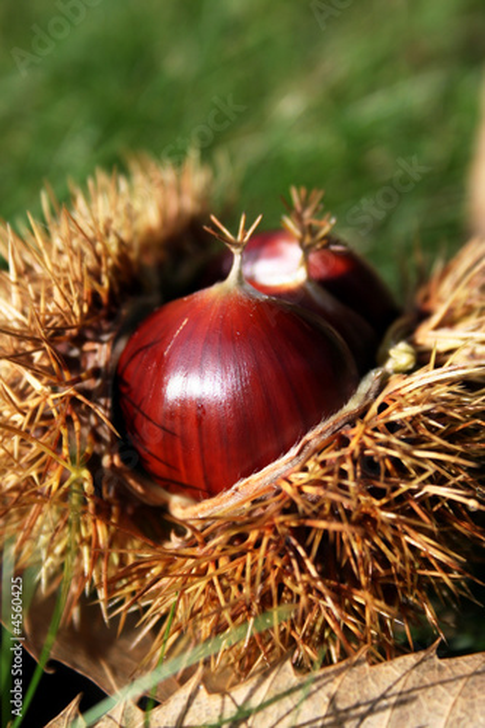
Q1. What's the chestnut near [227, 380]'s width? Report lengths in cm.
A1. 2.7 cm

